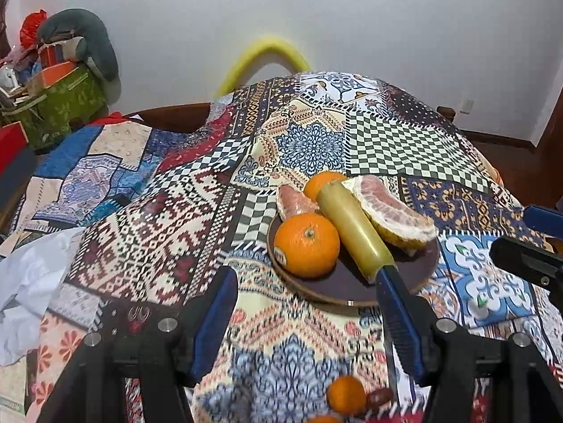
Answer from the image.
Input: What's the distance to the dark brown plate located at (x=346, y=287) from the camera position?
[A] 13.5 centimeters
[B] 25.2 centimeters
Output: [B] 25.2 centimeters
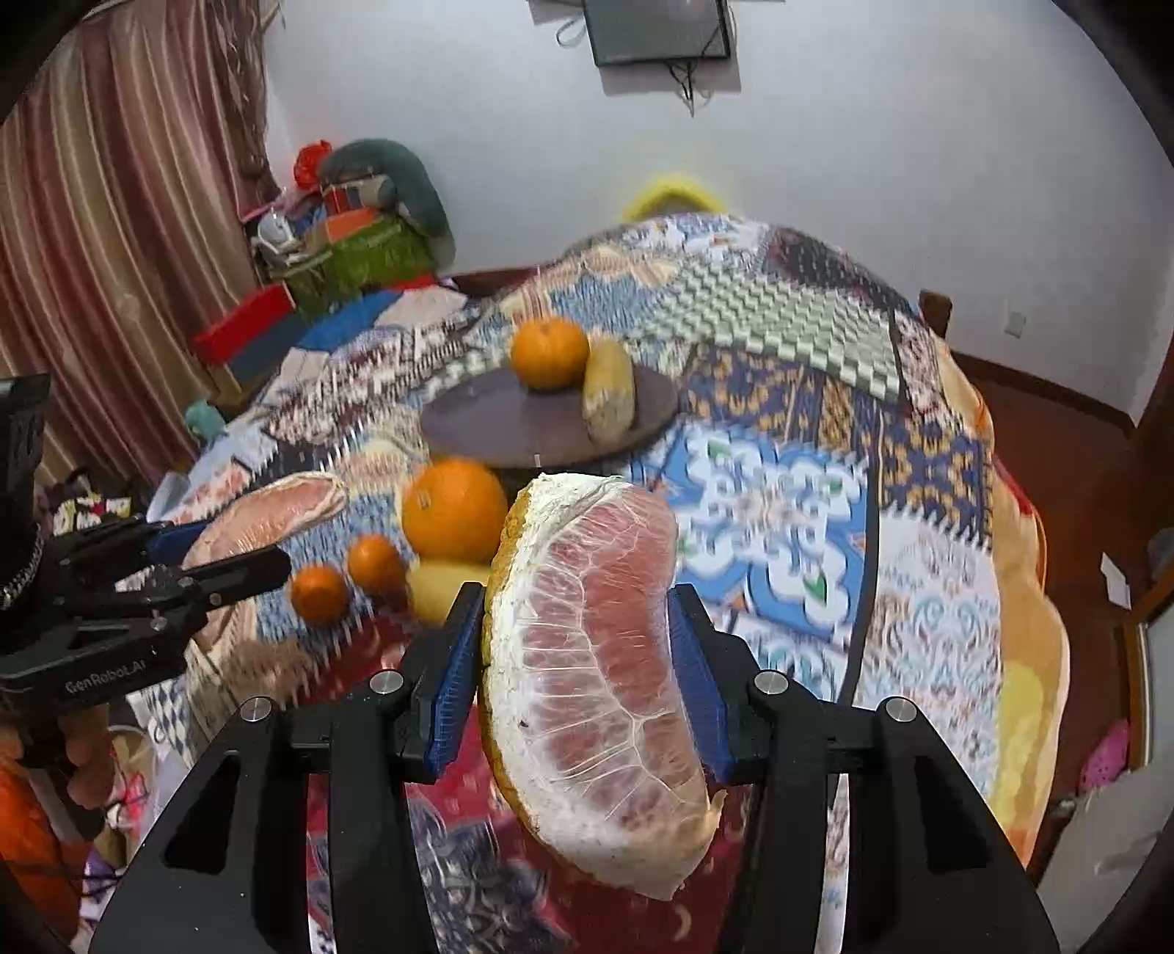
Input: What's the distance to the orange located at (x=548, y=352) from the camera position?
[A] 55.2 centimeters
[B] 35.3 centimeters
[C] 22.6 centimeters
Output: [B] 35.3 centimeters
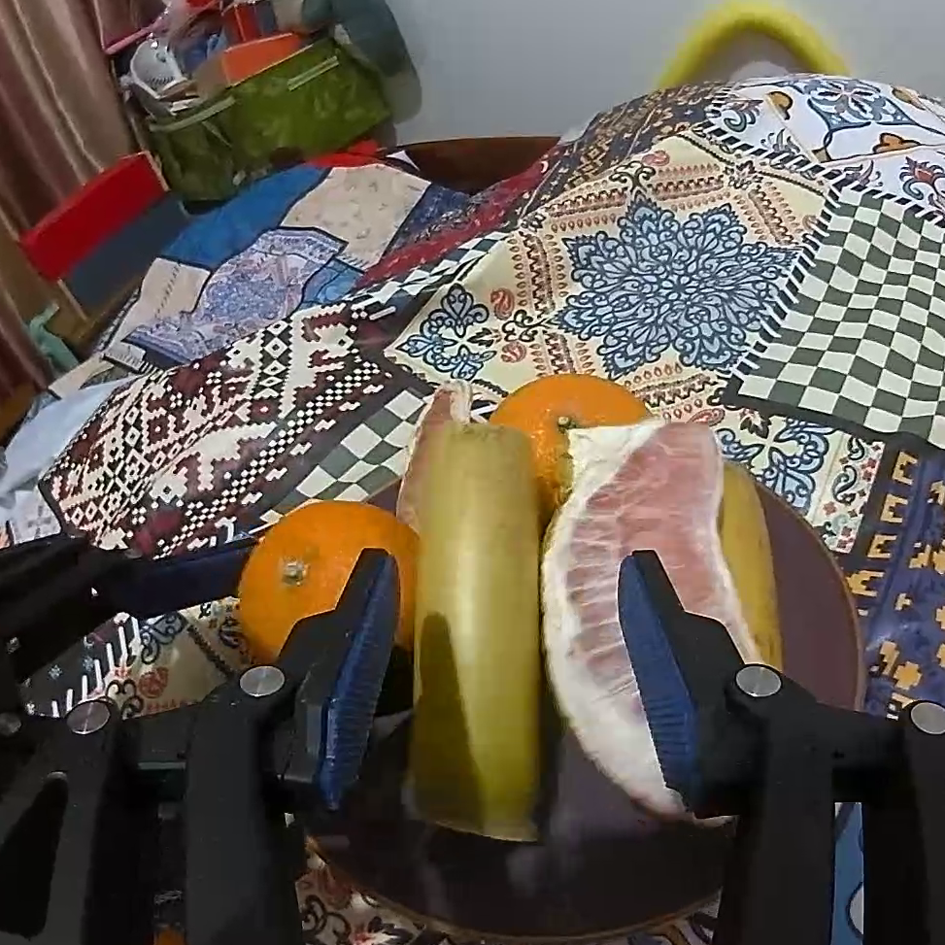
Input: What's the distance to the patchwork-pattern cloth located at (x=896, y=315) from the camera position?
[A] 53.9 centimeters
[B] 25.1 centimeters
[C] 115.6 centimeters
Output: [B] 25.1 centimeters
